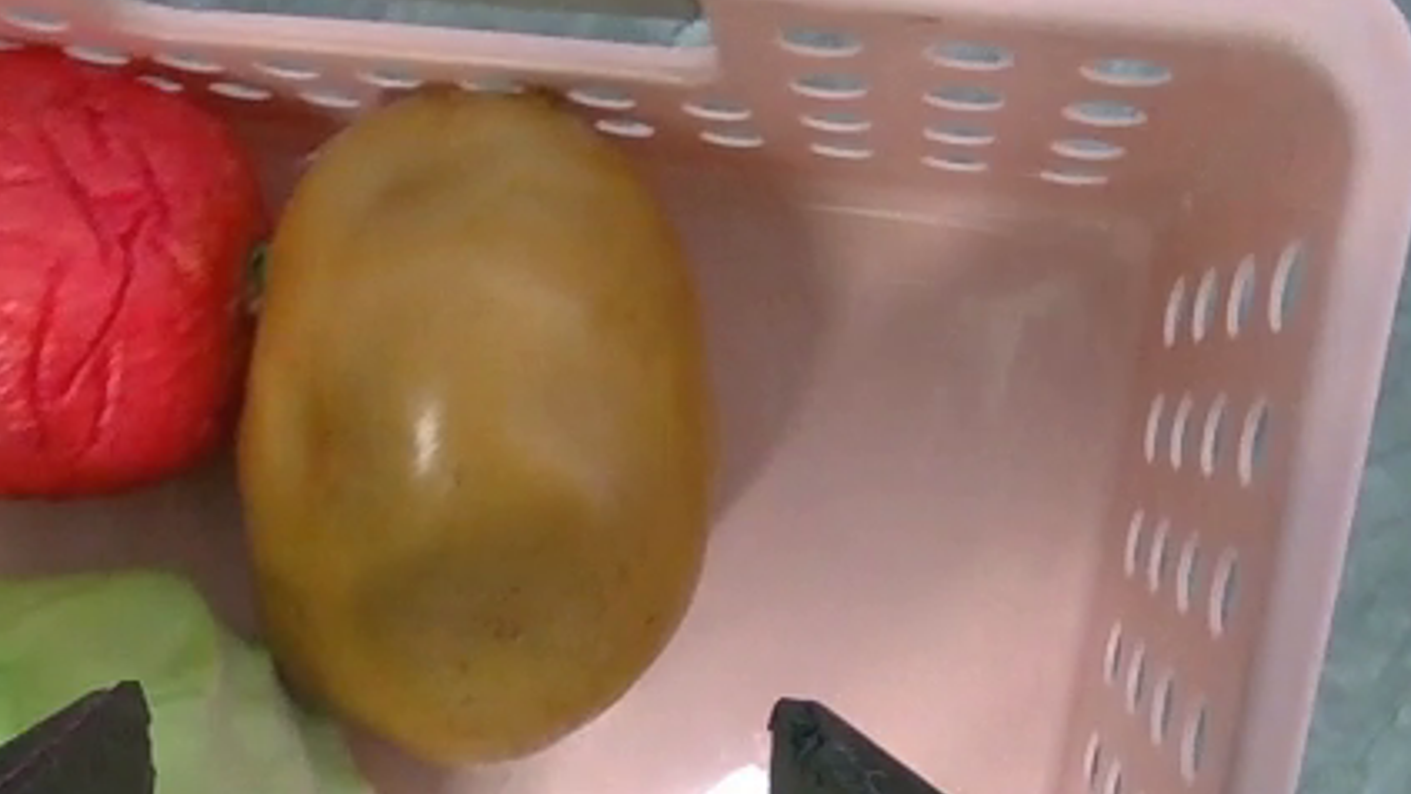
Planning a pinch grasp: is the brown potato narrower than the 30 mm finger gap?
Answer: No
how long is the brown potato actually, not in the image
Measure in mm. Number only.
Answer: 85
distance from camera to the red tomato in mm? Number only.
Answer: 183
